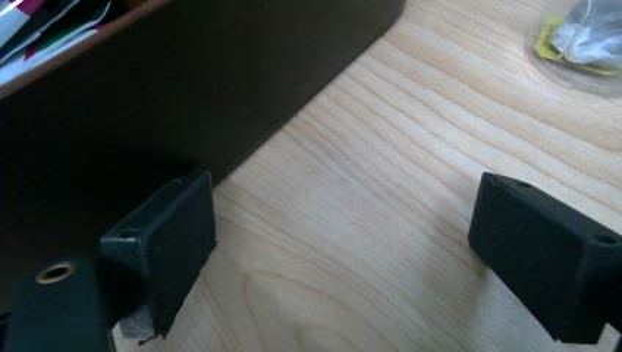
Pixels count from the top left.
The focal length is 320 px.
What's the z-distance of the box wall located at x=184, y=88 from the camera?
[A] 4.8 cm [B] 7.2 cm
[B]
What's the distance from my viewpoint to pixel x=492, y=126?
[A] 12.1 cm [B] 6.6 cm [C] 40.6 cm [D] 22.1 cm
[A]
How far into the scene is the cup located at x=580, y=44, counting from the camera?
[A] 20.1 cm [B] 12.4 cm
[B]
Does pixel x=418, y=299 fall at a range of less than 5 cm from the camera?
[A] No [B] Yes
[A]
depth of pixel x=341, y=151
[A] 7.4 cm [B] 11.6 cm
[B]
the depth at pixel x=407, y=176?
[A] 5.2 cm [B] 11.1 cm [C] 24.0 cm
[B]
